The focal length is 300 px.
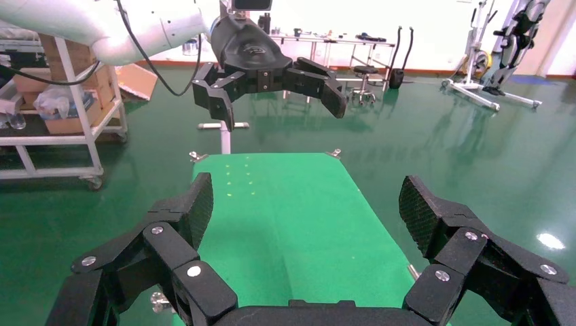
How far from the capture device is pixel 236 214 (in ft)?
3.069

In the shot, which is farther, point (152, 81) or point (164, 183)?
point (152, 81)

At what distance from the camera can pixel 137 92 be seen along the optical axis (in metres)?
3.446

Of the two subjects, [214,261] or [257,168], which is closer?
[214,261]

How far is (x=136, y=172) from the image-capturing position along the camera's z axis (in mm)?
2228

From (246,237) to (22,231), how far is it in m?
1.635

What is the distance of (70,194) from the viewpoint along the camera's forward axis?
1.969m

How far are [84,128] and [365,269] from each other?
69.97 inches

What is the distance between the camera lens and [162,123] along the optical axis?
2987mm

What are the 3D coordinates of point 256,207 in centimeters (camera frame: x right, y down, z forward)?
(-10.9, 13.4, 96.8)

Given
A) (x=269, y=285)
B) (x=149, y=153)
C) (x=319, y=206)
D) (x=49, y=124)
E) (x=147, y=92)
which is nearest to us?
(x=269, y=285)

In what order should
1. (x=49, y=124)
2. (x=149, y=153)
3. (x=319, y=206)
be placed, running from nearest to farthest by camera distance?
(x=319, y=206) < (x=49, y=124) < (x=149, y=153)

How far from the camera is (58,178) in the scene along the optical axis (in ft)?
6.944

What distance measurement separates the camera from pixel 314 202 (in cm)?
100.8

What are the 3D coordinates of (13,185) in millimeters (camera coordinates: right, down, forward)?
(-1914, 135, 2030)

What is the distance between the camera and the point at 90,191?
79.05 inches

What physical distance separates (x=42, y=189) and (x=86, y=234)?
0.662m

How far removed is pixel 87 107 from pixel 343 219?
177.6 centimetres

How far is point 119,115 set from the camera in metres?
2.495

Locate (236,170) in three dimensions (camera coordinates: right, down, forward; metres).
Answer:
(-0.209, 0.018, 1.148)

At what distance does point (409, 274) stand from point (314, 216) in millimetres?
319

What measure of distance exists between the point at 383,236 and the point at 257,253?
1.250 ft

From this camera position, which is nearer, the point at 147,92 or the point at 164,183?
the point at 164,183
